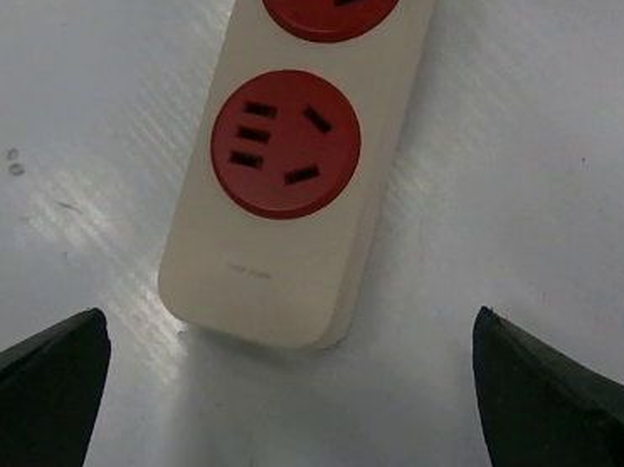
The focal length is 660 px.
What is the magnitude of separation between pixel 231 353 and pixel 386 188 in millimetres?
64

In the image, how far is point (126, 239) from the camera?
0.19 meters

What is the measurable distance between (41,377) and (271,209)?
6.4 cm

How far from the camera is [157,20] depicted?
20.0 centimetres

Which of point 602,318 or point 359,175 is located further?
point 602,318

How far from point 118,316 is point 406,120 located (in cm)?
10.0

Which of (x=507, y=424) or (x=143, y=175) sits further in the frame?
(x=143, y=175)

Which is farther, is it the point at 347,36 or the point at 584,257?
the point at 584,257

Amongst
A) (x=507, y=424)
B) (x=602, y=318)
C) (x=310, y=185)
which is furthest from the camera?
(x=602, y=318)

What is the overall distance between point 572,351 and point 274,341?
83mm

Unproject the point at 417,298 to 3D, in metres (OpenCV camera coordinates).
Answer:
(0.029, 0.018, 0.184)

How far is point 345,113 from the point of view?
0.518 feet

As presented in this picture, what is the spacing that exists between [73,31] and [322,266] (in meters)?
0.11

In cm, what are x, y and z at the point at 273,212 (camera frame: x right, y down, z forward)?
(-0.9, -0.5, 15.7)

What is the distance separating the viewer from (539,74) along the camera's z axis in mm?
188

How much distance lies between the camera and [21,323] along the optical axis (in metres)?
0.19

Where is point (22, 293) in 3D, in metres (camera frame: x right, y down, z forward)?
(-0.086, 0.018, 0.194)

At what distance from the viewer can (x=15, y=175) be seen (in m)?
0.20

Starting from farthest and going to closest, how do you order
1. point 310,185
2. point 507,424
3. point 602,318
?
point 602,318 → point 310,185 → point 507,424

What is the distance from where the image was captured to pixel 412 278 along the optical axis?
0.18 m

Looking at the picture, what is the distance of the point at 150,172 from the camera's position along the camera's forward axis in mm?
195

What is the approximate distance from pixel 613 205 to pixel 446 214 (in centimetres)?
4.6

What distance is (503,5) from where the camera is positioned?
0.19m
